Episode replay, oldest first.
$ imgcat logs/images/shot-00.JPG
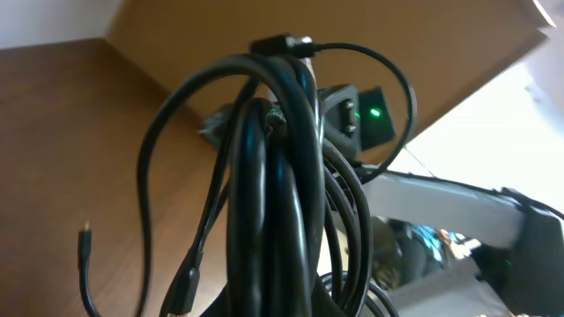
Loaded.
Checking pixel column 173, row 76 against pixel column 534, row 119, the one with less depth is pixel column 173, row 76.
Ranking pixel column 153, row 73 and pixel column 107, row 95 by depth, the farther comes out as pixel column 153, row 73.
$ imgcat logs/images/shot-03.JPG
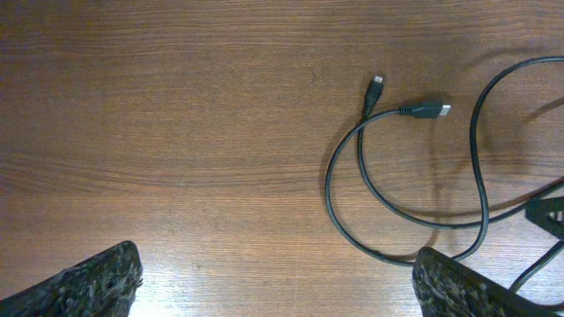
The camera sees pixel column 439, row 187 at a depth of 12.8 inches.
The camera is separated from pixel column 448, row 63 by 12.7 inches.
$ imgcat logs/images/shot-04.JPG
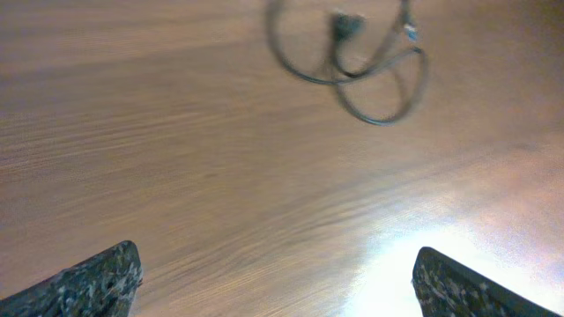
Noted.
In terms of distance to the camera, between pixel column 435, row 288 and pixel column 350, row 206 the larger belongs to pixel column 350, row 206.
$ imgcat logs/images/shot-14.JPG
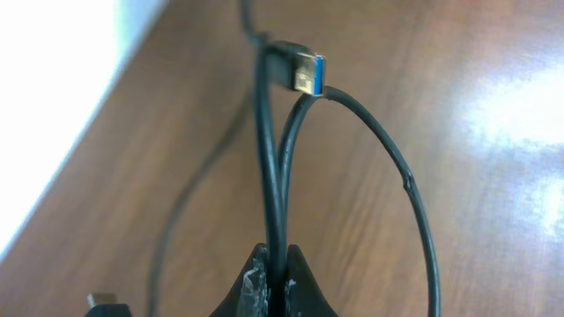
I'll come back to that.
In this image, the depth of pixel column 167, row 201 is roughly 14.4 inches.
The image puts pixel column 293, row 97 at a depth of 15.3 inches.
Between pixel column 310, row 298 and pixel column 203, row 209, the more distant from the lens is pixel column 203, row 209.
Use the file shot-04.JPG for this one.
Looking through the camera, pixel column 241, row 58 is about 14.8 inches away.
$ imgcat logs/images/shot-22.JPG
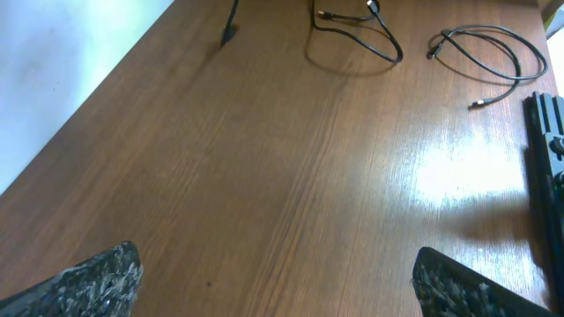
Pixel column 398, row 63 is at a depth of 22.0 inches.
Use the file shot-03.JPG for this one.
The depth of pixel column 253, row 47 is 13.4 inches.
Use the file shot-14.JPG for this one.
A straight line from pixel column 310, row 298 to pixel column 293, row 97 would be 13.7 inches long.
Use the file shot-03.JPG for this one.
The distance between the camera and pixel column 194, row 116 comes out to 13.6 inches.
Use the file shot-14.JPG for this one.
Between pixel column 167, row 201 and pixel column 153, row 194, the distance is 1.0 inches.
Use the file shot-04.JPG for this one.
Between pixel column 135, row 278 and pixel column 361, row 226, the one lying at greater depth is pixel column 361, row 226.
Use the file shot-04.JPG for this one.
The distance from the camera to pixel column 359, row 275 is 14.5 inches.
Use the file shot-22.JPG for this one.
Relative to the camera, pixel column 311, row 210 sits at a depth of 15.9 inches.
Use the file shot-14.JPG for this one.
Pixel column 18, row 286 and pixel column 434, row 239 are 19.7 inches apart.
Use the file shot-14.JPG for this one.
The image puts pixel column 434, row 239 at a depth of 12.1 inches.
